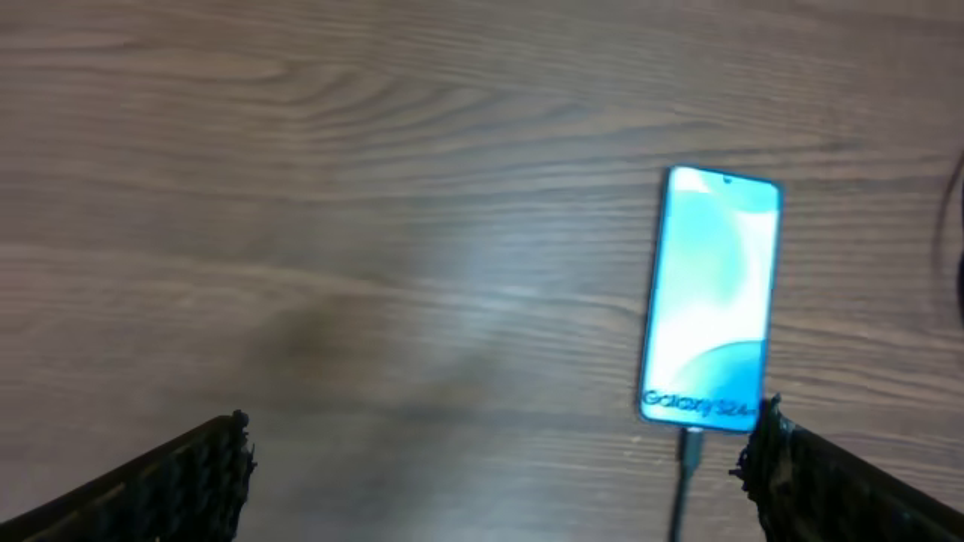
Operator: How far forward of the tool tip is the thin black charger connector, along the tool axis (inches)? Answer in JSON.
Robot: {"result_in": 5.9}
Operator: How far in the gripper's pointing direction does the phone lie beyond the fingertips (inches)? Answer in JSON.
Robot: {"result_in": 7.8}
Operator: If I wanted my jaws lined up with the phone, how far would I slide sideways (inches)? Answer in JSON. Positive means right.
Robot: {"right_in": 5.6}
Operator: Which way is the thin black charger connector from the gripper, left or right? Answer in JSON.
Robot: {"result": "right"}
